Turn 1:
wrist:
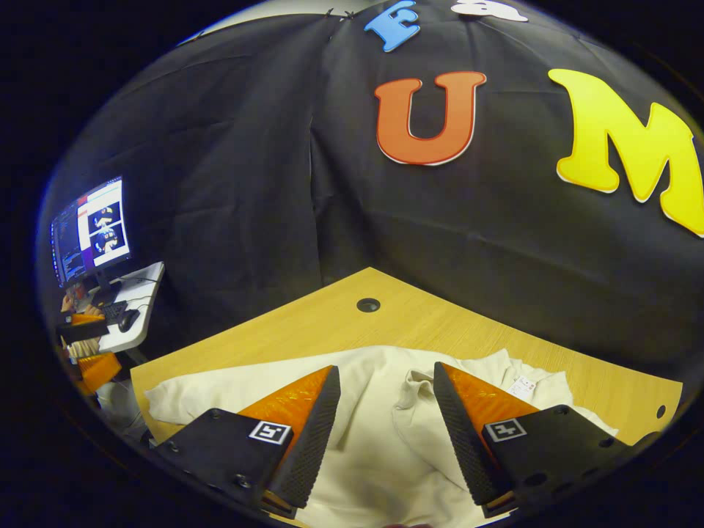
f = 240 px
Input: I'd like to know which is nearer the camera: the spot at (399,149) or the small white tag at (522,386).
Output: the small white tag at (522,386)
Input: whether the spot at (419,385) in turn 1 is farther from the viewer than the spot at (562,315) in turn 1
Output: no
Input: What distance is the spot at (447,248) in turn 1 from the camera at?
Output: 51.3 cm
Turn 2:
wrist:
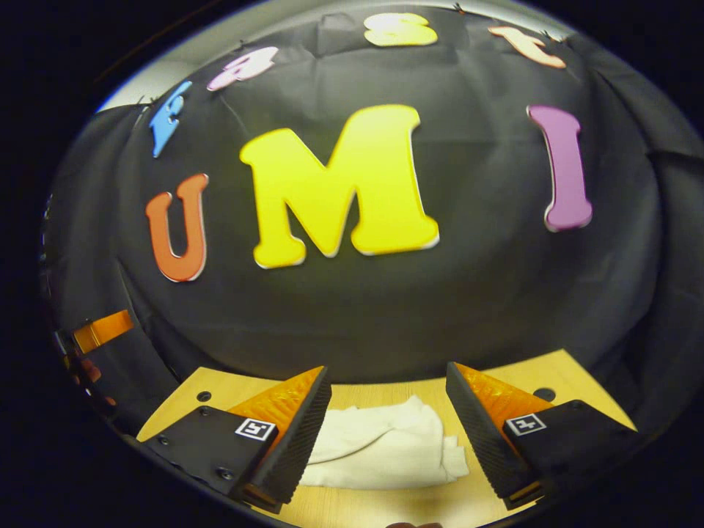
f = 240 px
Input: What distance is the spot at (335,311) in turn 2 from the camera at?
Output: 46.3 cm
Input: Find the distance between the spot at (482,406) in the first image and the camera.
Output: 7.6 cm
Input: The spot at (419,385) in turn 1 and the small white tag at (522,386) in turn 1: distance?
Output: 18.7 cm
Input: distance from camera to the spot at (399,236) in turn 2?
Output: 40.4 cm
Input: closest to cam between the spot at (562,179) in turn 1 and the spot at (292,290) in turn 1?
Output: the spot at (562,179) in turn 1
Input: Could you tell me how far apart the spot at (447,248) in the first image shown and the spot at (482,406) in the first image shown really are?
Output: 48.1 cm
